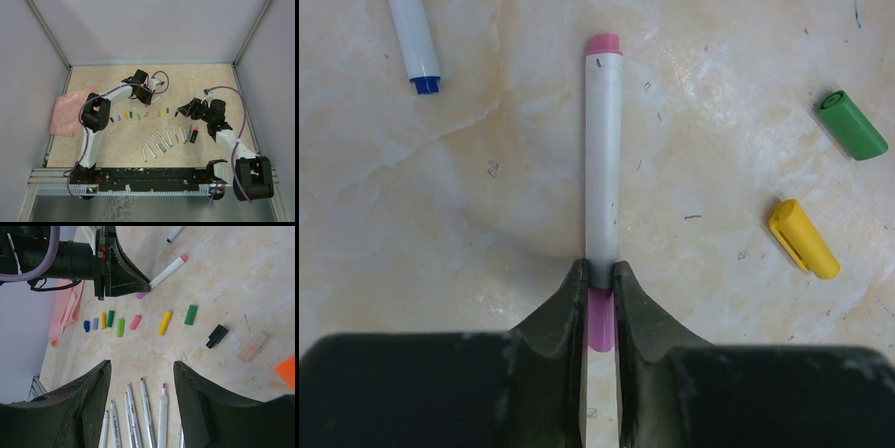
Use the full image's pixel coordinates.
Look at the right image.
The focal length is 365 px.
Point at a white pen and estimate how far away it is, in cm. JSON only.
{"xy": [602, 159], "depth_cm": 13.3}
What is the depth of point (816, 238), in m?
0.155
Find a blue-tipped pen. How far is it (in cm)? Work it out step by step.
Pixel: (415, 42)
Opposite edges: (401, 49), (432, 41)
Size in the image = √((432 − 401)² + (49 − 41)²) = 32 px
Real size ≈ 1.0 cm
Distance from the camera = focal length × real size / size in the image = 365 × 1.0 / 32 = 11.4 cm
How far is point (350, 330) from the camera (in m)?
0.147
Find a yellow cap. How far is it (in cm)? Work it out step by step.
Pixel: (803, 238)
Opposite edges: (788, 252), (817, 232)
Size in the image = √((817 − 788)² + (252 − 232)²) = 35 px
Real size ≈ 1.5 cm
Distance from the camera = focal length × real size / size in the image = 365 × 1.5 / 35 = 15.6 cm
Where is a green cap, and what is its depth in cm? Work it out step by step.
Pixel: (852, 124)
Opposite edges: (825, 97), (874, 157)
Size in the image = √((874 − 825)² + (157 − 97)²) = 77 px
Real size ≈ 3.2 cm
Distance from the camera = focal length × real size / size in the image = 365 × 3.2 / 77 = 15.2 cm
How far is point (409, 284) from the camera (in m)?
0.145
